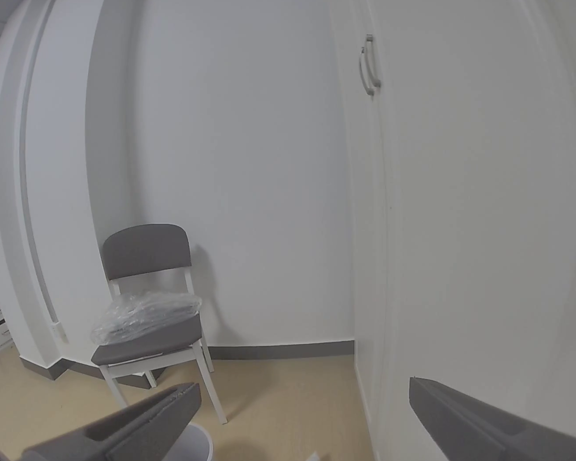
Could you figure out which of point (97, 207) and point (439, 459) is farther away? -> point (97, 207)
Where along the depth axis is point (497, 374), counting from the camera? Give it in cm. -> around 11.5 cm
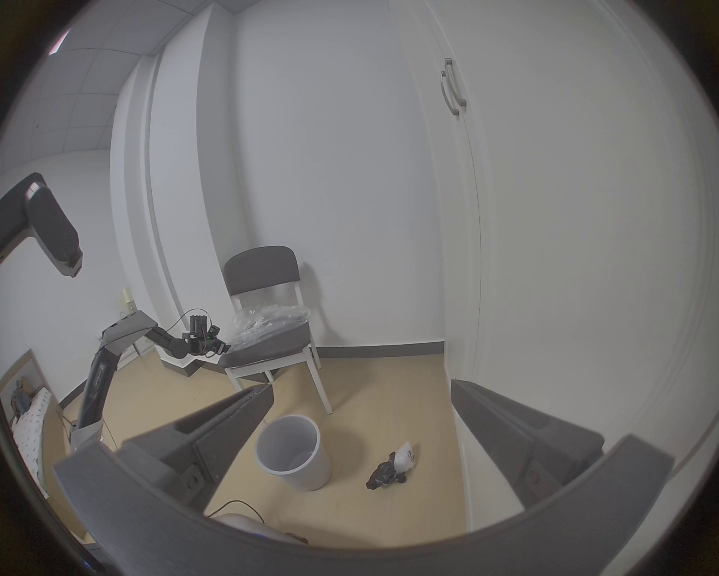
Could you figure out which of point (428, 157) and point (287, 300) is farther away? -> point (287, 300)
Where along the depth axis is point (472, 365), counting from the camera? Give it in cm. -> around 43.5 cm
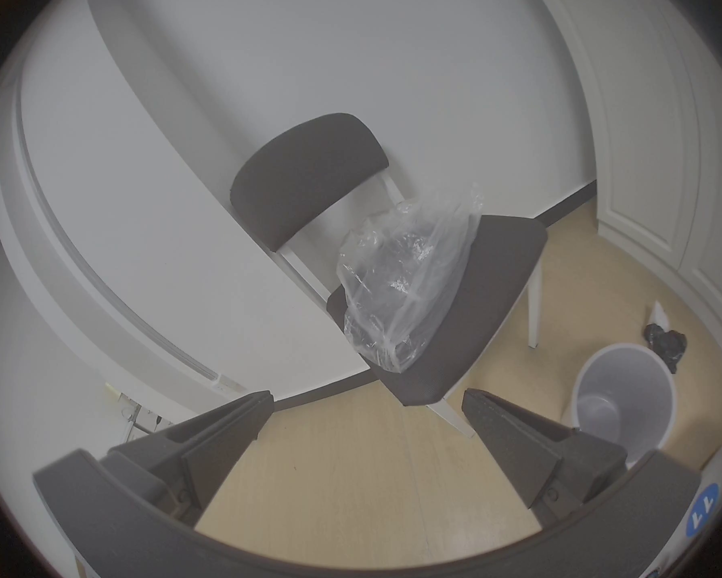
Could you figure out which of point (443, 176) and point (467, 468) is farther away? -> point (443, 176)
Where along the depth axis is point (429, 323), counting from the camera? Give it in cm. -> around 27.4 cm
